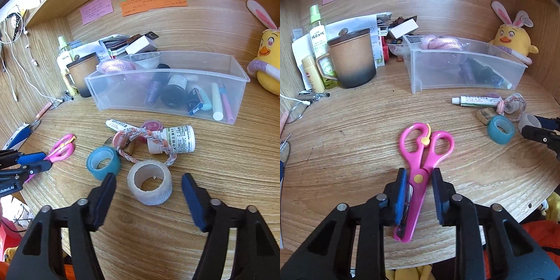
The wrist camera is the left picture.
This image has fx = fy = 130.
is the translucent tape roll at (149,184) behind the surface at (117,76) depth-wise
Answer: No
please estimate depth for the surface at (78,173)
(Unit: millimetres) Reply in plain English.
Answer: The range from the camera to the surface at (78,173) is 161 mm.
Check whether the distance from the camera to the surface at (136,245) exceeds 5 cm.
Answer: Yes
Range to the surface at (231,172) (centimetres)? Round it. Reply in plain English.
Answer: The range from the camera to the surface at (231,172) is 11 cm.
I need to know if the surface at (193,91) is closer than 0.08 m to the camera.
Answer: No
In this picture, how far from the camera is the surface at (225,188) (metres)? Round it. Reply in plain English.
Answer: In this image, the depth of the surface at (225,188) is roughly 0.10 m.
